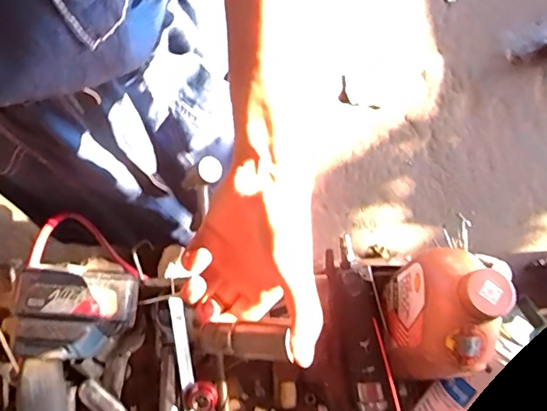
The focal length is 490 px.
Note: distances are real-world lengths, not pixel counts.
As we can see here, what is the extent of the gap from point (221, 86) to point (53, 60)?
29.5 centimetres

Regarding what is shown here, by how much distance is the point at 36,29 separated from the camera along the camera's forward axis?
7.57 inches

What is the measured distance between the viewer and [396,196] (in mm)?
1378

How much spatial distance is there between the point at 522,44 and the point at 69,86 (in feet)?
5.231

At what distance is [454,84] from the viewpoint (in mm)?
1479

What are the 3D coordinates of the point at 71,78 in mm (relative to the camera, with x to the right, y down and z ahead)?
(-95, -60, 233)

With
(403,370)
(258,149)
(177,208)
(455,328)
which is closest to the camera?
(258,149)

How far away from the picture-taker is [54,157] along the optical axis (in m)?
0.494

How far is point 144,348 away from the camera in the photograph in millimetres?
594

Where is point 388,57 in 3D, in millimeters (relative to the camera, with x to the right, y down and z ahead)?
(338, -434, 1450)

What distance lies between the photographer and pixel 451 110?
4.748 ft

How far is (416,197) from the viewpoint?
1369 millimetres

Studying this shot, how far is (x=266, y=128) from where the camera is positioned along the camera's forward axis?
330 millimetres

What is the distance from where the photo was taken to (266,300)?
0.364m

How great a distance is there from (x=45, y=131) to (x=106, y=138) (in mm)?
61

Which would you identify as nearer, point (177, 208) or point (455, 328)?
point (455, 328)

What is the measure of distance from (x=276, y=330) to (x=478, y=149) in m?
1.326

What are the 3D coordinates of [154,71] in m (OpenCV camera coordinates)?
(-0.106, -0.119, 0.438)

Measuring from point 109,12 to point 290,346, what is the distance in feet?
0.712

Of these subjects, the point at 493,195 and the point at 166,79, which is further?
the point at 493,195

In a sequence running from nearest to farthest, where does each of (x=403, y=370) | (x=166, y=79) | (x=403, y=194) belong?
(x=166, y=79) → (x=403, y=370) → (x=403, y=194)

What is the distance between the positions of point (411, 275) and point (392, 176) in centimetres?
92.5

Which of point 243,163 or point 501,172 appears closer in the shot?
point 243,163
